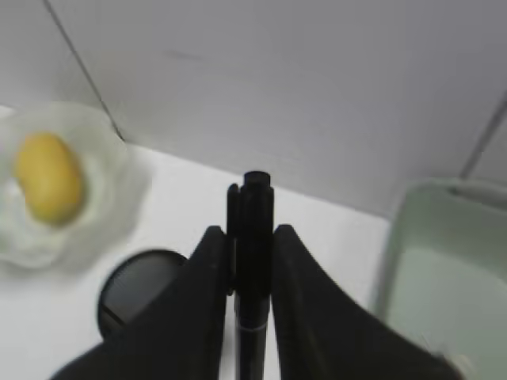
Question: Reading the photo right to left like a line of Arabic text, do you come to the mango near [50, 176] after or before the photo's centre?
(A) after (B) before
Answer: A

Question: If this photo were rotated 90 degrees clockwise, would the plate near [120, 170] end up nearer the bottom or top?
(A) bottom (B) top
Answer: B

